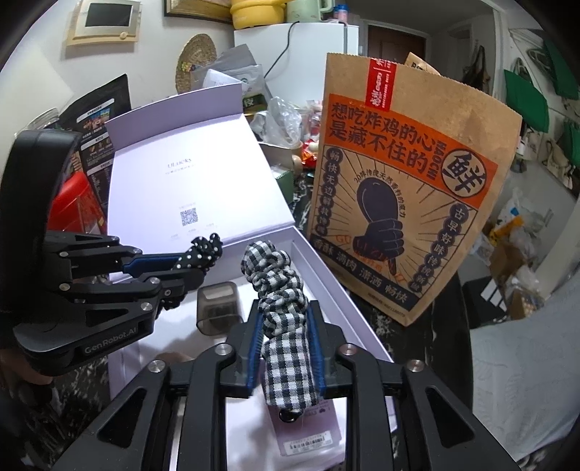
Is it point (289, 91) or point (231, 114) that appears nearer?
point (231, 114)

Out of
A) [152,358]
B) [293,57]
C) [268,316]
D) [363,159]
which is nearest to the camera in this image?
[268,316]

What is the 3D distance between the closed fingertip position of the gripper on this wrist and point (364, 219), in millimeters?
111

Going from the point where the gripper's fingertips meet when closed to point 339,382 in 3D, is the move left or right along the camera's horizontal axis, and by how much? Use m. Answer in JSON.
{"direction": "right", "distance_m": 0.018}

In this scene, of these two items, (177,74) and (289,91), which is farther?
(289,91)

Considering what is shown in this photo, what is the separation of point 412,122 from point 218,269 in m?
0.232

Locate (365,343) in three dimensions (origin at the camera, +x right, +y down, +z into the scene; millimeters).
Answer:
(66, 80, 165)

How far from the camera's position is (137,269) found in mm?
139

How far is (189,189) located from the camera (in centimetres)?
24.3

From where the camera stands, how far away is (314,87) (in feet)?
2.322

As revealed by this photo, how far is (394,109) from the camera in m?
0.120

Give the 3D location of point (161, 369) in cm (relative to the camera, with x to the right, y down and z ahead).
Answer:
(-4.4, 4.3, 6.1)

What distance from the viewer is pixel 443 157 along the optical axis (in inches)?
4.40

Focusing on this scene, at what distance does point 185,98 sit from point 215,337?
325mm

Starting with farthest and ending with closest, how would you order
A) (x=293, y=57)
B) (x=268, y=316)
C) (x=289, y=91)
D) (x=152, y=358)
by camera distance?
(x=289, y=91) > (x=293, y=57) > (x=152, y=358) > (x=268, y=316)

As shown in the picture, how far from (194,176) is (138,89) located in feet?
1.673

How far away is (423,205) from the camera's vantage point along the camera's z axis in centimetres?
14.3

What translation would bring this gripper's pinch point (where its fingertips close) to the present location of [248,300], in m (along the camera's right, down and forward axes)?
(-0.043, 0.023, 0.112)

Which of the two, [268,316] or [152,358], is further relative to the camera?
[152,358]

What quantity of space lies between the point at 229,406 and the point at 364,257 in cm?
19.1

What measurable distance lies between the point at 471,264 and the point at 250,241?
34.5cm

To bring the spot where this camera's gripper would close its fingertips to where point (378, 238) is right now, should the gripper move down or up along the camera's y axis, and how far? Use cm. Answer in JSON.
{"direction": "up", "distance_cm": 4.5}

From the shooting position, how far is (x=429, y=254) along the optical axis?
156mm

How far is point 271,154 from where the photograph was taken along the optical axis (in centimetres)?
30.7

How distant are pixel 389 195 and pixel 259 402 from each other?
0.684 feet

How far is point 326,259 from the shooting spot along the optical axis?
0.253 metres

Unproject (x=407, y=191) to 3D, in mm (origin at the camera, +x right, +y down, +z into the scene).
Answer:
(92, -42, 148)
